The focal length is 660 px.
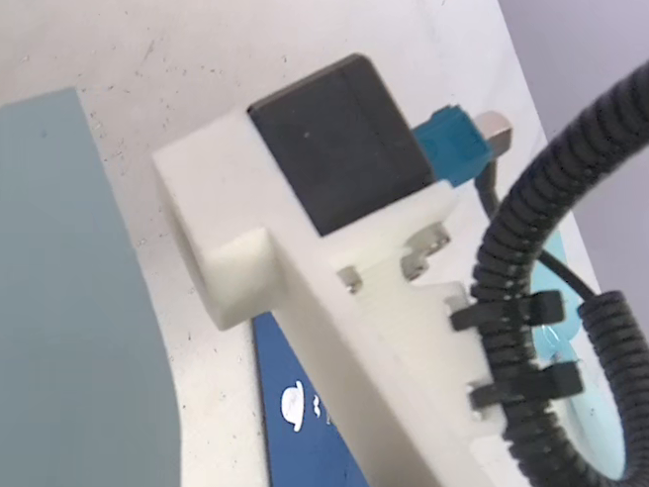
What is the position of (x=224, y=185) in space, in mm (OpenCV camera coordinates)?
(-19, -10, 123)

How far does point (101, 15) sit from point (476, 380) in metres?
0.261

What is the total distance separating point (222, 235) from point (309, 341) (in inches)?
0.96

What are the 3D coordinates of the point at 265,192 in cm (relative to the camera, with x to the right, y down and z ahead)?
(-1.2, -0.8, 12.4)

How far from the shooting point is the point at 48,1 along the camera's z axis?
295 mm

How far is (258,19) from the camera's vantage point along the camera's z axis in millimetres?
392

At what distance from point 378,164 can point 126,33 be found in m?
0.236

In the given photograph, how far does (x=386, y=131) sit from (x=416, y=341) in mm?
36

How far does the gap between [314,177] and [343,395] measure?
3.7 centimetres

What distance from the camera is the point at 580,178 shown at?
4.49 inches

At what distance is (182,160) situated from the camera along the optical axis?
4.92 inches

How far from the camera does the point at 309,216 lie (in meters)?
0.123

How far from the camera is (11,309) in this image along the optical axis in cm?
10.8

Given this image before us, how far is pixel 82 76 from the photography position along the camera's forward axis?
0.298 m

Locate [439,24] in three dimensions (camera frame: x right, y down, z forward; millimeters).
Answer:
(73, -141, 526)

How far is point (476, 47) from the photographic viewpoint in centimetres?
55.5

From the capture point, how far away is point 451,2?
1.786 feet

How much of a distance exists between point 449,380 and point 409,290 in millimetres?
17
